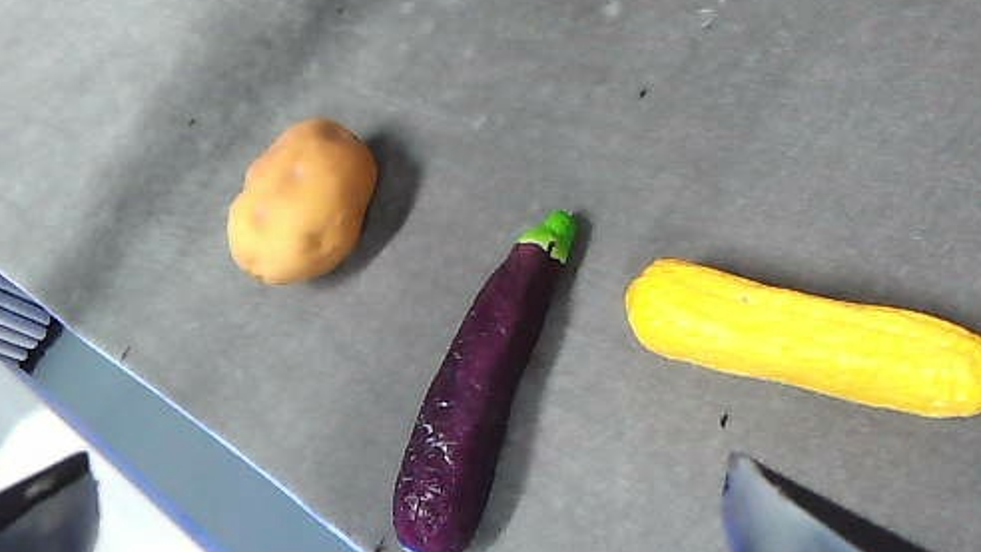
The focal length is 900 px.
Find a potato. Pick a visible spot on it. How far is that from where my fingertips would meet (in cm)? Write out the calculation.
Where the fingertips would meet: at (413, 475), depth ≈ 13.4 cm
Potato: at (294, 224), depth ≈ 45.1 cm
Ahead = object depth - fingertip depth = 45.1 - 13.4 = 31.7 cm
Right of the fingertips ≈ -6.0 cm
Down from the fingertips ≈ -6.5 cm
Total distance = √(ahead² + right² + down²) = √(31.7² + (-6.0)² + (-6.5)²) = 32.9 cm
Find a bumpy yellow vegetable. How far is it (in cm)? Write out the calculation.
Position in the image: (880, 355)
Opposite edges: (809, 389), (829, 300)
Apparent size = √((829 - 809)² + (389 - 300)²) = 91 px
Physical size ≈ 3.3 cm
Distance = focal length · physical size / apparent size = 900 · 3.3 / 91 = 32.6 cm
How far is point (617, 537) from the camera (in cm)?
36.2
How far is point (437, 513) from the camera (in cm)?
36.8
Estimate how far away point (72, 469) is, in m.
0.12
